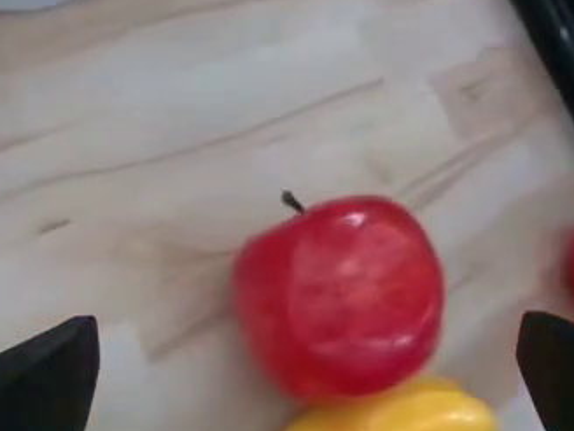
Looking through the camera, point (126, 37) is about 9.8 inches away.
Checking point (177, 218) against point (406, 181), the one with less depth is point (177, 218).
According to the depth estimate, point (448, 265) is 11.9 inches from the camera.
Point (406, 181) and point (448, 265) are 2.0 inches apart.
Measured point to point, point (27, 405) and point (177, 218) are 6.5 inches apart.
